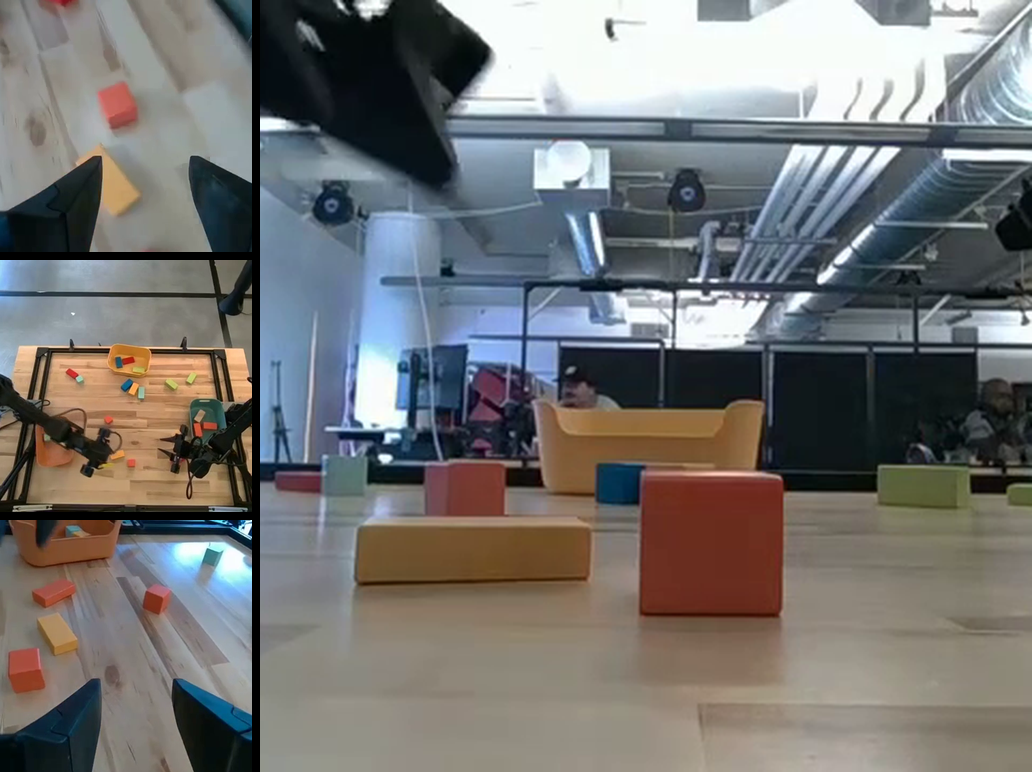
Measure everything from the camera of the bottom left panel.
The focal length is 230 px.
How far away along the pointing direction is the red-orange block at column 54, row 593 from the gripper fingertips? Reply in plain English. The red-orange block at column 54, row 593 is 24.9cm ahead.
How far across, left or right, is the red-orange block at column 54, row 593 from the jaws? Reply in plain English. It's 10.3cm left.
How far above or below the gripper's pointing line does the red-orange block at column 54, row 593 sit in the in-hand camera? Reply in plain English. Estimate: 1.2cm up.
